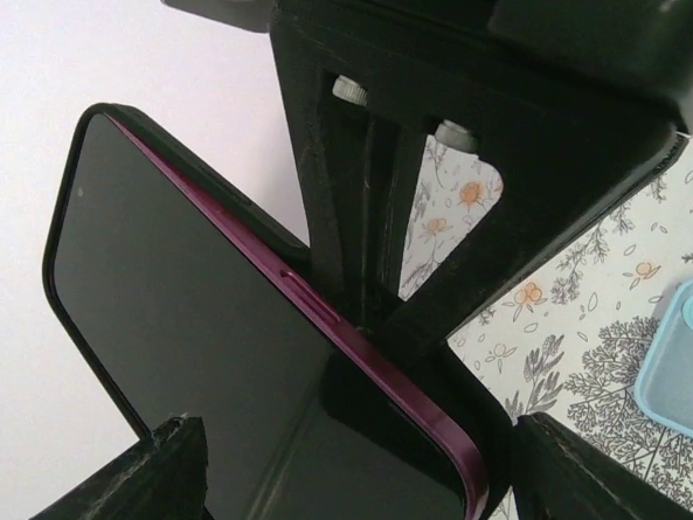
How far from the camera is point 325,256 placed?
4.15 inches

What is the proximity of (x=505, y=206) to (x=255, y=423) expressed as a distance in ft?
0.265

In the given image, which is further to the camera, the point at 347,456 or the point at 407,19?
the point at 347,456

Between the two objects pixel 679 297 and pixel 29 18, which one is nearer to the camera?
pixel 679 297

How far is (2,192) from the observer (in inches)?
12.13

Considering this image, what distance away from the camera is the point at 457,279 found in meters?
0.086

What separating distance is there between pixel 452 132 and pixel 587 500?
5.3 cm

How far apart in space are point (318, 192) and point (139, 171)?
0.204 ft

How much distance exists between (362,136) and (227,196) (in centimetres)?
4.2

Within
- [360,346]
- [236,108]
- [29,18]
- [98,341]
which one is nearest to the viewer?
[360,346]

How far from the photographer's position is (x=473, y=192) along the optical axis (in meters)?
0.392

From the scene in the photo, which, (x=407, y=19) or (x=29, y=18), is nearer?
(x=407, y=19)

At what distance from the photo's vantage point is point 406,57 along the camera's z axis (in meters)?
0.073

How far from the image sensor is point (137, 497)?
6.7 centimetres

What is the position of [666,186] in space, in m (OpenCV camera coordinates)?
(0.183, -0.042, 0.286)

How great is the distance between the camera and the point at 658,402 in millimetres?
242

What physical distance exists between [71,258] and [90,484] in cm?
11.7

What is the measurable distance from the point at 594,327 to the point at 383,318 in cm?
21.9

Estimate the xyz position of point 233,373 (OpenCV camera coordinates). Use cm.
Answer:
(-2.8, 2.8, 12.4)

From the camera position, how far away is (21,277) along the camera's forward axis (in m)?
0.323

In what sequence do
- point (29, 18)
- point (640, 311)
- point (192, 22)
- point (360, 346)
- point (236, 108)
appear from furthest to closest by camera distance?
point (236, 108) → point (192, 22) → point (29, 18) → point (640, 311) → point (360, 346)

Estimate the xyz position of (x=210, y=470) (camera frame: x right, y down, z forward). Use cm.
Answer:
(-3.6, 5.6, 13.4)

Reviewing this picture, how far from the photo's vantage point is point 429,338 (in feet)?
0.317
